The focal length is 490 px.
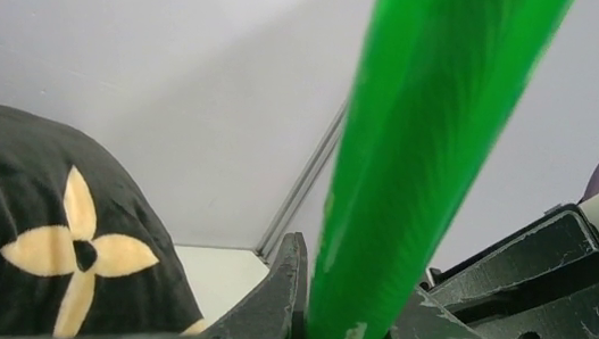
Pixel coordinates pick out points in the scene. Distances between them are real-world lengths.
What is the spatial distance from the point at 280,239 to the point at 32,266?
74.0 cm

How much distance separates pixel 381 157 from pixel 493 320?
0.165 metres

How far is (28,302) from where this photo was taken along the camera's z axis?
0.433 metres

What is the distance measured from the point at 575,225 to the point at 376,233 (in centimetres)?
16.2

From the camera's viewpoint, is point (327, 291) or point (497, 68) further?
point (327, 291)

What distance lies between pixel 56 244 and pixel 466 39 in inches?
18.68

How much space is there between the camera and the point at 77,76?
695mm

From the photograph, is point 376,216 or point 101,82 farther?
point 101,82

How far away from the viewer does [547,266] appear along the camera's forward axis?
192mm

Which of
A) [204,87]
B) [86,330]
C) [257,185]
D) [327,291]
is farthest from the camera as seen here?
[257,185]

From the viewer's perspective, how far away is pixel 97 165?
562mm

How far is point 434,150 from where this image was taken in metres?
0.057

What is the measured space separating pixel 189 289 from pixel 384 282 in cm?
53.6

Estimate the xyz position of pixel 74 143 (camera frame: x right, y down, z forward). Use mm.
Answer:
(-243, -27, 561)

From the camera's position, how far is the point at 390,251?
6.9 cm

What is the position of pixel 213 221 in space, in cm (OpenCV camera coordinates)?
(-17.1, 10.5, 101.1)

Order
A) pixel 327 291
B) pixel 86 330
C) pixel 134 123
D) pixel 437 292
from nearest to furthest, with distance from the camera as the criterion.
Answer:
pixel 327 291 < pixel 437 292 < pixel 86 330 < pixel 134 123

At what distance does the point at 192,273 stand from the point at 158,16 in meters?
0.423

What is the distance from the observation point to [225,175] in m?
0.969

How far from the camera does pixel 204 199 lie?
963 millimetres

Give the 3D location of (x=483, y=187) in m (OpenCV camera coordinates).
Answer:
(0.344, 0.033, 0.887)

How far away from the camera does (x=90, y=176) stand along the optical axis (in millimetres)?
533

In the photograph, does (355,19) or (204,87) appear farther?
(355,19)
